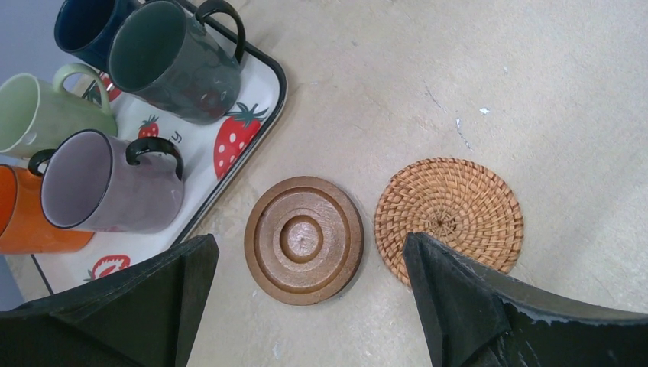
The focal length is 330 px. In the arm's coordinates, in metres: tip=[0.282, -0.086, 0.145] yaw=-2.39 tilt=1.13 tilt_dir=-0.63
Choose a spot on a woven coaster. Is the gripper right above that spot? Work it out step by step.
Woven coaster: pixel (446, 199)
Where the gripper would land: (379, 257)
Gap right in the picture ≈ 0.055 m
Gap up in the picture ≈ 0.043 m
Picture right, in the arm's axes = (cos(yaw), sin(yaw)) = (cos(-2.39), sin(-2.39)) = (-0.731, -0.683)
Picture up, in the arm's axes = (-sin(yaw), cos(yaw)) = (0.683, -0.731)
Move = gap right × picture right + gap up × picture up = 0.055 × (-0.731, -0.683) + 0.043 × (0.683, -0.731) = (-0.011, -0.069) m
New position = tip + move = (0.282, -0.086) + (-0.011, -0.069) = (0.271, -0.155) m
Distance to move = √((-0.011)² + (-0.069)²) = 0.070 m
Lined up (within 0.02 m)? 0.070 ≥ 0.02, so no
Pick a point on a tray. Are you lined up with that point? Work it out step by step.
Tray: pixel (113, 251)
Where the gripper would land: (379, 257)
Gap right in the picture ≈ -0.297 m
Gap up in the picture ≈ 0.010 m
Picture right, in the arm's axes = (cos(yaw), sin(yaw)) = (cos(-2.39), sin(-2.39)) = (-0.731, -0.683)
Picture up, in the arm's axes = (-sin(yaw), cos(yaw)) = (0.683, -0.731)
Move = gap right × picture right + gap up × picture up = -0.297 × (-0.731, -0.683) + 0.010 × (0.683, -0.731) = (0.224, 0.196) m
New position = tip + move = (0.282, -0.086) + (0.224, 0.196) = (0.506, 0.110) m
Distance to move = √(0.224² + 0.196²) = 0.298 m
Lined up (within 0.02 m)? 0.298 ≥ 0.02, so no
